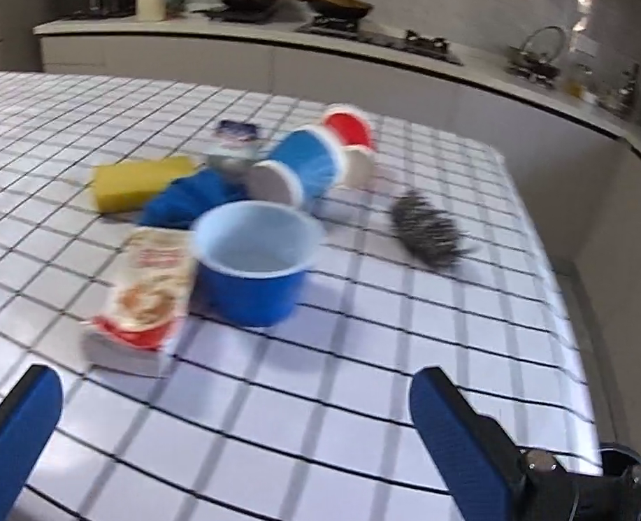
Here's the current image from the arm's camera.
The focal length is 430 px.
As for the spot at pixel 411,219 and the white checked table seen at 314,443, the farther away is the spot at pixel 411,219.
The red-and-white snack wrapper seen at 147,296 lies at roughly twenty-four centimetres from the camera.
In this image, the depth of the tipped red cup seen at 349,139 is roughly forty-three centimetres.
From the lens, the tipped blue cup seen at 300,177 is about thirty-six centimetres away.
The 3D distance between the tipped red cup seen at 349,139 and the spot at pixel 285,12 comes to one hundred eighty-three centimetres.
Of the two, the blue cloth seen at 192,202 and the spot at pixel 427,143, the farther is the spot at pixel 427,143.
